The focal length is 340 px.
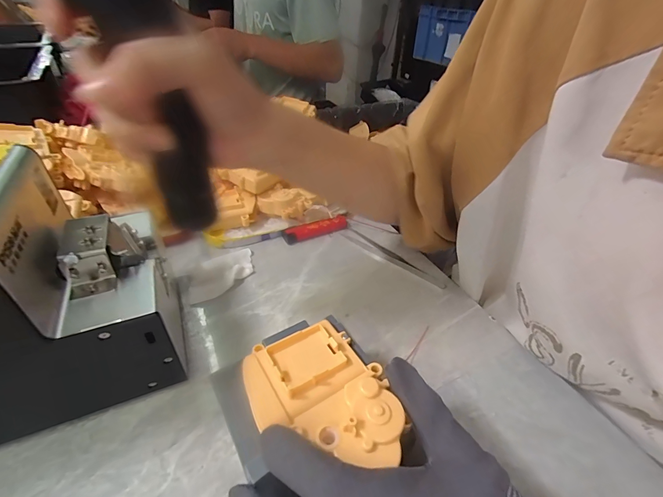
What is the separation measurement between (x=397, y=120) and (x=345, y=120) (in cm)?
19.5

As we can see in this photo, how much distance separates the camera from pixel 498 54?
203 millimetres

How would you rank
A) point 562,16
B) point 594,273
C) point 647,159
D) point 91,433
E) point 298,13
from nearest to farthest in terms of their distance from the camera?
point 647,159
point 562,16
point 594,273
point 91,433
point 298,13

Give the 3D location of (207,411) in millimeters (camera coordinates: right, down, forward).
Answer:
(-88, 116, 238)

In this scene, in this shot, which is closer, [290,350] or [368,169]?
[290,350]

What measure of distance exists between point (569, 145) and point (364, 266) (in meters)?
0.212

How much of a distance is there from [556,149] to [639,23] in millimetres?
62

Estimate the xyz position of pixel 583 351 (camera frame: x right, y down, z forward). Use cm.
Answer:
(16.5, 6.8, 22.0)

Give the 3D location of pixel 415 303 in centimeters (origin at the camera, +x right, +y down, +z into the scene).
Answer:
(8.1, 5.3, 32.5)

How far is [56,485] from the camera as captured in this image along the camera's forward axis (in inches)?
7.88

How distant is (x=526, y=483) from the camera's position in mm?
208

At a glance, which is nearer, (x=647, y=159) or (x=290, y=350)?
(x=647, y=159)

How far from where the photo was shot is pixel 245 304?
1.040 ft

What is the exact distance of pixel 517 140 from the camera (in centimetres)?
22.1

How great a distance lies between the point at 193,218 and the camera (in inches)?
8.37

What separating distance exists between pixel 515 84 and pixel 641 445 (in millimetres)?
249

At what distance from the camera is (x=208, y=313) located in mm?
306

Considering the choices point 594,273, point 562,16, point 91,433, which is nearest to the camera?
point 562,16

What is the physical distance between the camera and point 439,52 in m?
1.637

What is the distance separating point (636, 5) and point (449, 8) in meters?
1.710

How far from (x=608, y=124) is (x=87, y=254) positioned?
306mm

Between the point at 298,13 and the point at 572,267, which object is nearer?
the point at 572,267

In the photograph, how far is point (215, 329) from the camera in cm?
29.2
